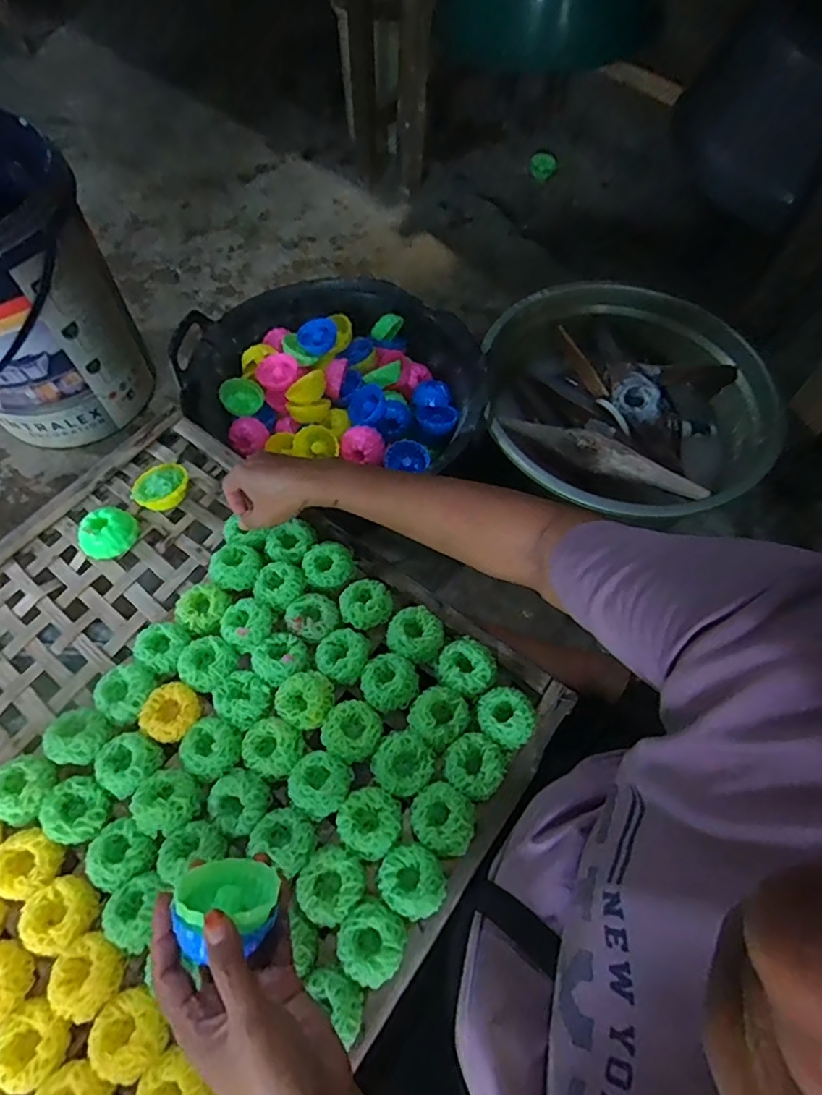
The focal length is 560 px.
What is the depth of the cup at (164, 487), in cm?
64.2
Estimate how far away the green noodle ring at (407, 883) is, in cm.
43.5
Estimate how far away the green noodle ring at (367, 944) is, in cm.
42.0
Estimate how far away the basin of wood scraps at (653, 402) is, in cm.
81.9
